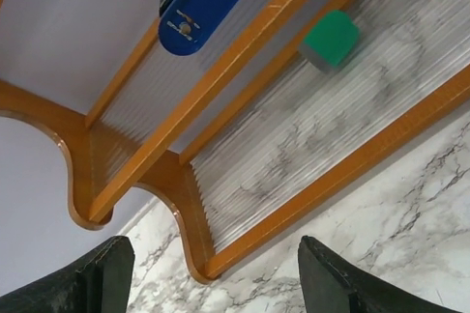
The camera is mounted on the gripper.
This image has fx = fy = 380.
The gripper backs away from the wooden rack at (370, 156) by moving to the left.
To come in line with the gripper, the green cap at (332, 39) has to travel across the image to the left.
The vertical direction in the picture that takes the green cap at (332, 39) to the wooden rack at (370, 156) is down.
